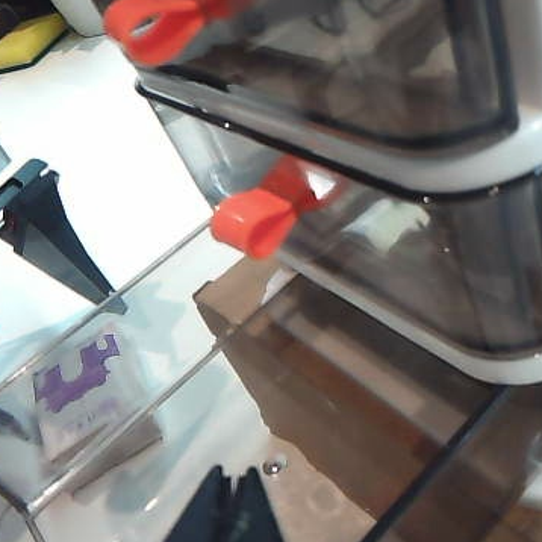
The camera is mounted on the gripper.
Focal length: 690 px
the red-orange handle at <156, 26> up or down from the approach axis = Up
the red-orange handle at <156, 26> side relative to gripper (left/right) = Left
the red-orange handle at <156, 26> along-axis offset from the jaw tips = 0.065 m
